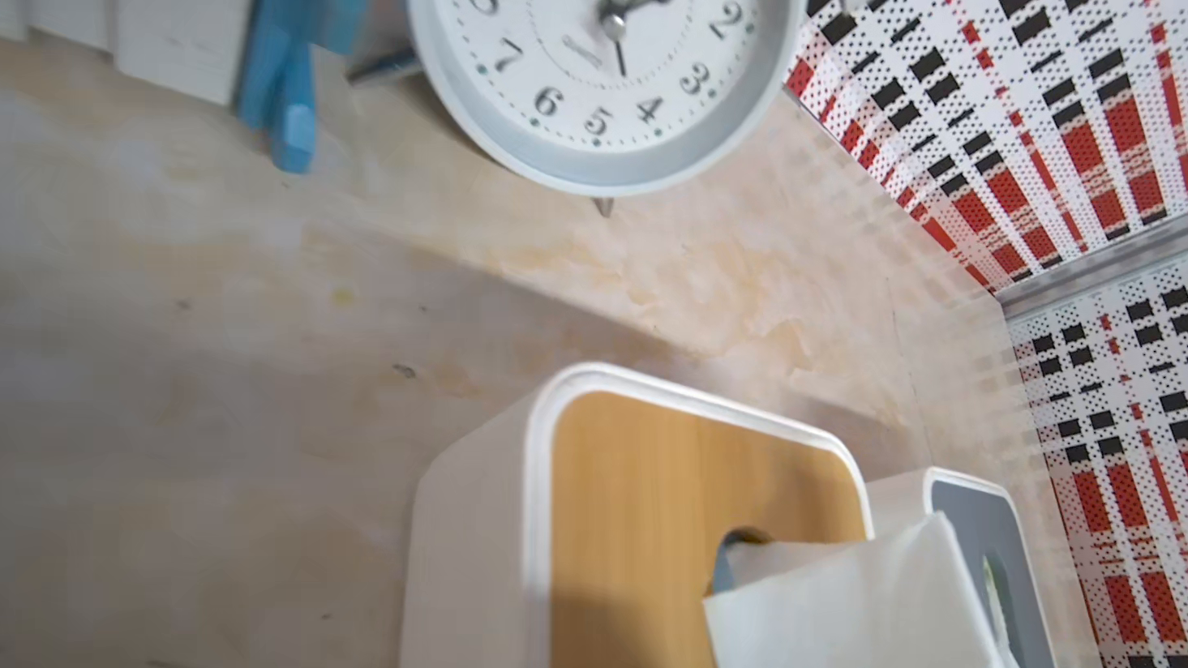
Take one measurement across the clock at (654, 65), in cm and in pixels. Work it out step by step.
Physical size ≈ 9.9 cm
Edge pixels: (422, 65), (788, 65)
Size in the image = 788 - 422 = 366 px
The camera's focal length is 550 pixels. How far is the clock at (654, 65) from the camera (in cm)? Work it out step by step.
Depth = focal length · physical size / size in the image = 550 · 9.9 / 366 = 14.9 cm
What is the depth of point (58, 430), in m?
0.099
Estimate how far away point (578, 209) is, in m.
0.209
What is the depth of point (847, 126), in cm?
48.4
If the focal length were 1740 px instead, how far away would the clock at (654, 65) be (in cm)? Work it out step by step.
Depth = focal length · physical size / size in the image = 1740 · 9.9 / 366 = 47.1 cm
